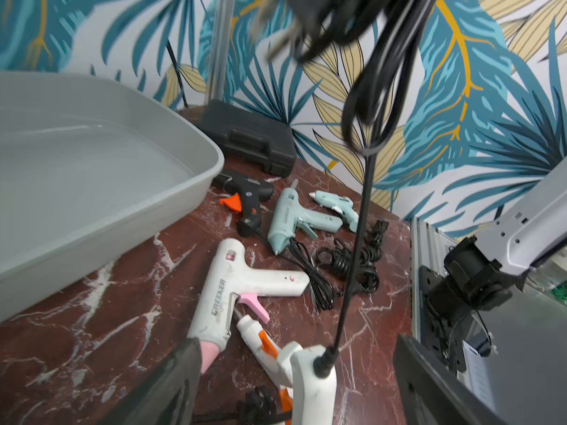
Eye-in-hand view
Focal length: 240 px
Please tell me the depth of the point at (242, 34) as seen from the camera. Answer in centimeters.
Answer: ~68.6 centimeters
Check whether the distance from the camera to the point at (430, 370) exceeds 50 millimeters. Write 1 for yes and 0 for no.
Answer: 1
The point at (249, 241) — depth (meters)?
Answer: ~0.422 meters
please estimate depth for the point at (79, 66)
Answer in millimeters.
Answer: ~468 millimeters
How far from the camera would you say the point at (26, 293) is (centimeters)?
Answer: ~22.9 centimeters
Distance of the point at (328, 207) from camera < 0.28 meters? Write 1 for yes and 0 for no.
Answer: 0
